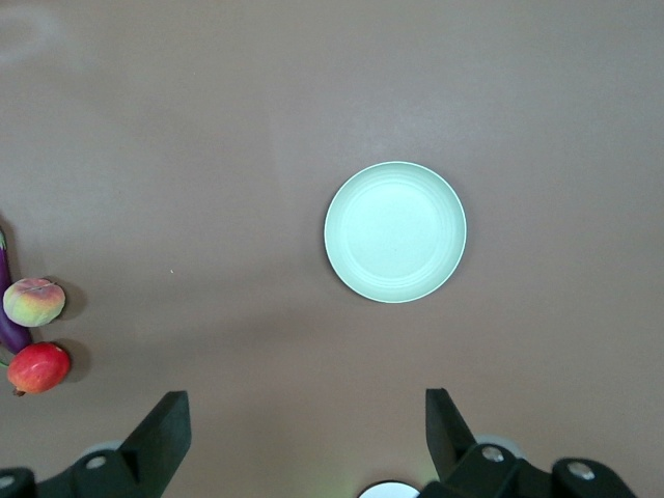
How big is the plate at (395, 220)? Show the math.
Real size ≈ 22.3 cm
Edges: (325, 232), (466, 232)
Size in the image = 466 - 325 = 141 px
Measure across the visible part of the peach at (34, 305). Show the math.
Real size ≈ 7.6 cm
Edges: (34, 278), (34, 326)
Size in the image = 326 - 278 = 48 px
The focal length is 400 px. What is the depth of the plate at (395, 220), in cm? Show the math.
Depth = focal length × real size / size in the image = 400 × 22.3 / 141 = 63.3 cm
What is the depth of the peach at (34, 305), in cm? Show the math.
Depth = focal length × real size / size in the image = 400 × 7.6 / 48 = 63.3 cm
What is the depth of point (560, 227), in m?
0.65
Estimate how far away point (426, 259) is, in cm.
65.7
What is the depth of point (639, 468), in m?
0.71
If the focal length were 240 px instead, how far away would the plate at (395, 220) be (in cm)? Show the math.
Depth = focal length × real size / size in the image = 240 × 22.3 / 141 = 38.0 cm
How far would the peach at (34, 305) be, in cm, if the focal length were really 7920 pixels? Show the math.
Depth = focal length × real size / size in the image = 7920 × 7.6 / 48 = 1254.0 cm
